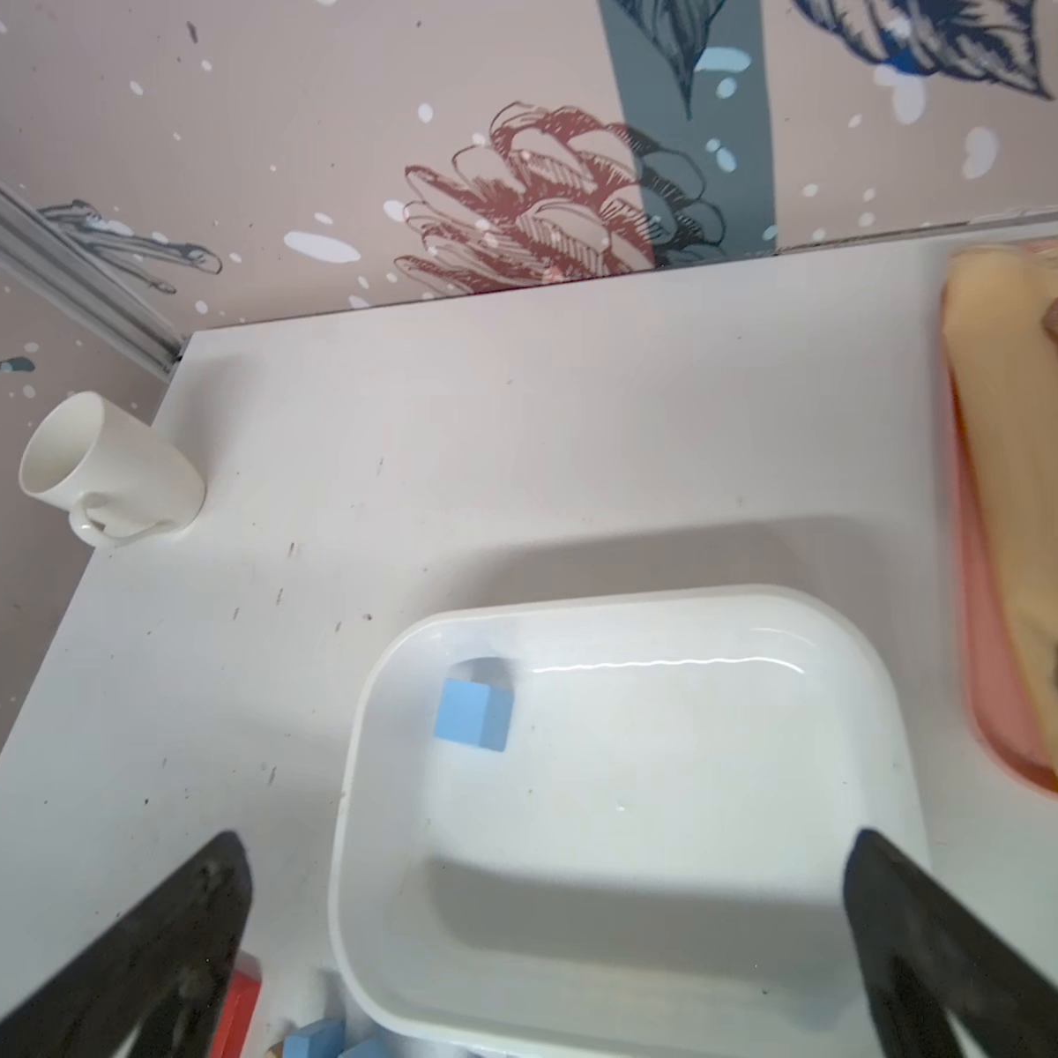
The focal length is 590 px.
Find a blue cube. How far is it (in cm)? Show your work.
Location: (473, 721)
Endpoints: (439, 707), (508, 721)
Apparent size = √((508 − 439)² + (721 − 707)²) = 70 px
Actual size ≈ 3.8 cm
Depth = focal length × actual size ÷ apparent size = 590 × 3.8 ÷ 70 = 32.0 cm
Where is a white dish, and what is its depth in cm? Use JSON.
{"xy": [584, 890], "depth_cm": 29.2}
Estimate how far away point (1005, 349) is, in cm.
30.7
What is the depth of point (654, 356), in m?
0.402
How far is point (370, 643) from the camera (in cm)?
39.5
